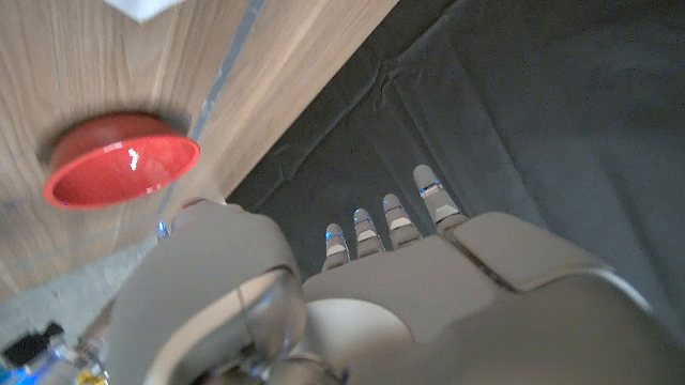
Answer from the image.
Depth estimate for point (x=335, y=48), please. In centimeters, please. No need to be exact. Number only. 42
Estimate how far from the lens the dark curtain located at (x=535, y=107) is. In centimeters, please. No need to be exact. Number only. 35
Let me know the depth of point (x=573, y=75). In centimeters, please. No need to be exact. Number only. 32
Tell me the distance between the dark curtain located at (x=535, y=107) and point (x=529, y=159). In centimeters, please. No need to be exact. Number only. 7
